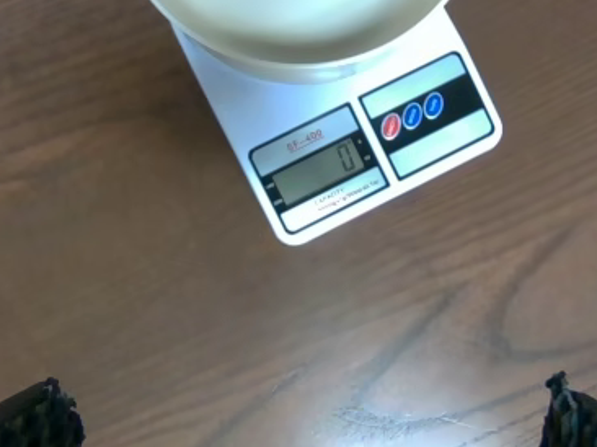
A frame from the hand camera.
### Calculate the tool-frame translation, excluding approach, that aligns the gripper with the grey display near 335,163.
11 millimetres to the right and 27 millimetres down

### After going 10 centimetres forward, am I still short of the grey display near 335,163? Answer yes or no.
Yes

